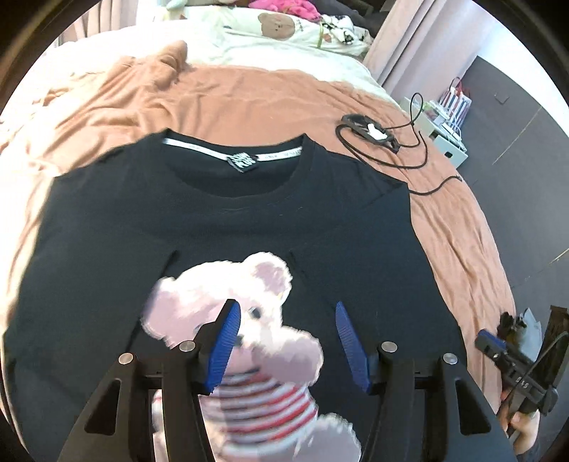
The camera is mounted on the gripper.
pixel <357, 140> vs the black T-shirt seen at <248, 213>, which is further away pixel <357, 140>
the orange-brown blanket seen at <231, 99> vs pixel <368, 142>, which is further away pixel <368, 142>
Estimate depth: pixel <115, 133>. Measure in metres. 0.200 metres
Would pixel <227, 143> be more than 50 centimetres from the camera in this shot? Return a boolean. false
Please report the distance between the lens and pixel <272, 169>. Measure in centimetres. 23.8 centimetres
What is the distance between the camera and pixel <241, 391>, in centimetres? 13.6 centimetres
